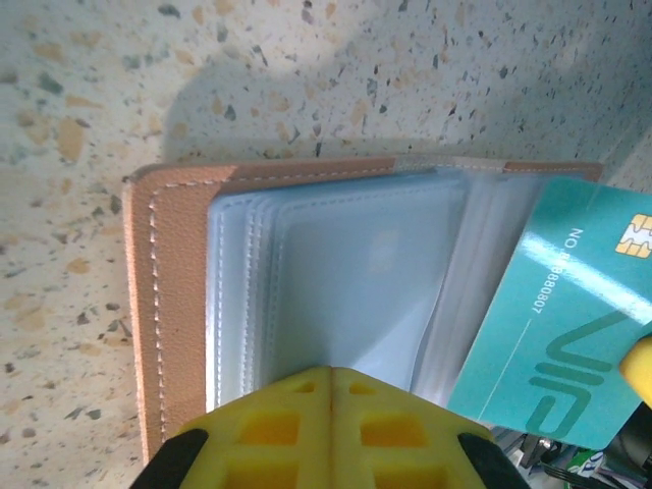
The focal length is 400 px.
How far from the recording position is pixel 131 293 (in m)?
0.065

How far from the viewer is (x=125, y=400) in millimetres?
78

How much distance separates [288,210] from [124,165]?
0.088ft

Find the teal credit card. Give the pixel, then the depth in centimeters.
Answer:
(549, 336), 11.7 centimeters

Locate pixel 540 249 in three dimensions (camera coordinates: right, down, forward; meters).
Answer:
(0.059, 0.001, 0.108)

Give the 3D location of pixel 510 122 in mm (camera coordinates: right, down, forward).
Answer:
(58, -38, 125)

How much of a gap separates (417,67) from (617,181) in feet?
0.604

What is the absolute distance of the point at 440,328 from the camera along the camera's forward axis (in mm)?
124

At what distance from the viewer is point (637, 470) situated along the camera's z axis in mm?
332

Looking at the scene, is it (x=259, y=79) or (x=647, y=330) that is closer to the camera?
(x=259, y=79)

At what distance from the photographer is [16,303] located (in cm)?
5.9

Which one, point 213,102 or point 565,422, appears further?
point 565,422

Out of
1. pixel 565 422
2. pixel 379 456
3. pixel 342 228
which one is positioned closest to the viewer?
pixel 379 456

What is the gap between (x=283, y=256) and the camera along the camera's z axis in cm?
7.1

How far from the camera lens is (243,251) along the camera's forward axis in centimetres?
6.9

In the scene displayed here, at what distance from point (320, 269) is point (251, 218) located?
19 mm

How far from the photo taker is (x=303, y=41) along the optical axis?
7.1 cm

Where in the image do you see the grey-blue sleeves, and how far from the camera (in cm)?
(336, 276), 8.2 cm
